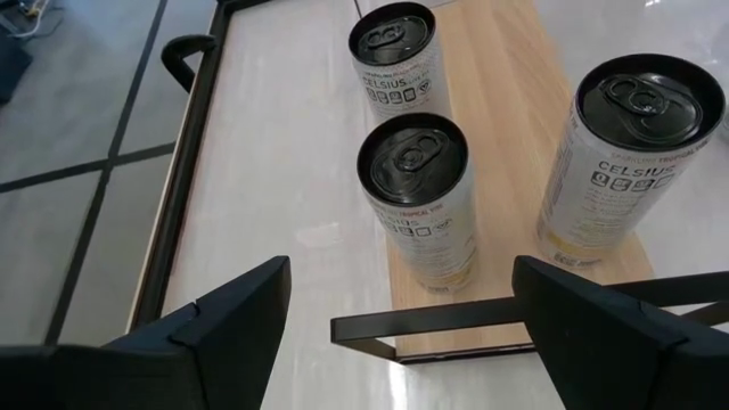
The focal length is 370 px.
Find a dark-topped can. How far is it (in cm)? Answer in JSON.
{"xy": [393, 35], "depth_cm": 21.9}
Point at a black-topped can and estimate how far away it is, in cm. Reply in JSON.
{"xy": [646, 112], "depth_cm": 16.0}
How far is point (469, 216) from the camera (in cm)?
20.2
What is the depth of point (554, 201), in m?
0.23
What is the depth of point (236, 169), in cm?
48.0
